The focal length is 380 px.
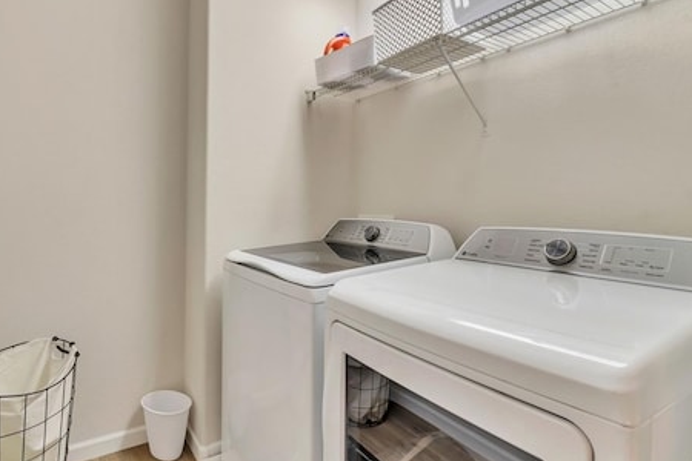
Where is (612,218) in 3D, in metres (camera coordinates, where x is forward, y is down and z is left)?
(1.28, -0.04, -0.78)

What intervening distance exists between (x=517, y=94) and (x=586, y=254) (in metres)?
0.65

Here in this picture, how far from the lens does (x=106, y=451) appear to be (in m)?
1.71

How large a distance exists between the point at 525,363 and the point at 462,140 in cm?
120

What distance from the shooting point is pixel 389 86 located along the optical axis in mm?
1946

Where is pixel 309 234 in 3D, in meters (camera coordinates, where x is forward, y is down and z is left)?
(2.06, 0.02, 0.21)

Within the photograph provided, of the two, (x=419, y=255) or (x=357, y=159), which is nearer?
(x=419, y=255)

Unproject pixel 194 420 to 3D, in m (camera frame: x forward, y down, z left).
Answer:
(1.82, 0.93, 0.75)

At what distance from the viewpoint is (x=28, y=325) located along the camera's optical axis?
1502 millimetres

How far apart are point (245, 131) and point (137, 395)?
1411 mm

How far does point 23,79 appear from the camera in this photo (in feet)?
4.71

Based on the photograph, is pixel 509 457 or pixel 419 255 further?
pixel 419 255

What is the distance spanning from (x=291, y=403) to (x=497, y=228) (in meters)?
0.89

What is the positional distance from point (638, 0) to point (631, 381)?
118 centimetres

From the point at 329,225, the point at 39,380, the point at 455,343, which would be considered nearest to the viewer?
the point at 455,343

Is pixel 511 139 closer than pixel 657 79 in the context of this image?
No

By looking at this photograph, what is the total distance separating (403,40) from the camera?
1528mm

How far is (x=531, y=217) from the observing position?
4.79ft

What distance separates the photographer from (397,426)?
3.15 feet

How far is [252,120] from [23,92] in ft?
3.28

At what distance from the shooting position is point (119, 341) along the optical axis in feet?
5.69

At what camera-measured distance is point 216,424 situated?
69.4 inches

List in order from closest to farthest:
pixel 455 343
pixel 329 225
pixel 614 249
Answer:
pixel 455 343 → pixel 614 249 → pixel 329 225
